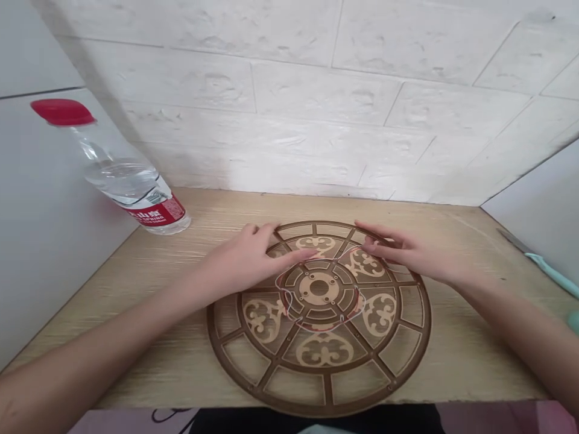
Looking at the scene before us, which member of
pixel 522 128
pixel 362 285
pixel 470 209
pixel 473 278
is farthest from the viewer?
pixel 470 209

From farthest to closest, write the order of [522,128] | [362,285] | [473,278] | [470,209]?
[470,209] → [522,128] → [362,285] → [473,278]

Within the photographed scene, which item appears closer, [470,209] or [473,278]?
[473,278]

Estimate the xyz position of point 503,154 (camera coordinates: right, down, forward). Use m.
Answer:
(0.405, -0.158, 0.309)

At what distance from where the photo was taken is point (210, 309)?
0.233 m

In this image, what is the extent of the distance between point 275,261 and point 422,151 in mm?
363

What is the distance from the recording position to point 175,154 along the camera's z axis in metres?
0.385

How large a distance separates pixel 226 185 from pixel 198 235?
172 millimetres

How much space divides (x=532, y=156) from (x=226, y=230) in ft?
1.964

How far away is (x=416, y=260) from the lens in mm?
204

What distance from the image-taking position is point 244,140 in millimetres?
340

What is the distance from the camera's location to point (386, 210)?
0.400 m

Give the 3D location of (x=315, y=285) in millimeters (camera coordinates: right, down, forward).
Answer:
(35, 115, 240)

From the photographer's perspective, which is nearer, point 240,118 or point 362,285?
point 362,285

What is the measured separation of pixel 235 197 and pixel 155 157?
0.167 meters

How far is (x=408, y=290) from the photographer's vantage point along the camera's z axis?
256 mm

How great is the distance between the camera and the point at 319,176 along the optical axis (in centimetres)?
39.6

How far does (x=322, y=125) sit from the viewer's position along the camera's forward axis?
304 millimetres

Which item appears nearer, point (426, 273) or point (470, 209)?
point (426, 273)

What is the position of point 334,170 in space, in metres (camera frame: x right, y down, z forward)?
(0.092, -0.126, 0.376)

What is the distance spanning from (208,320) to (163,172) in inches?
14.87

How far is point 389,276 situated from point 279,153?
32.2 cm

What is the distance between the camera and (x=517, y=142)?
0.286 meters
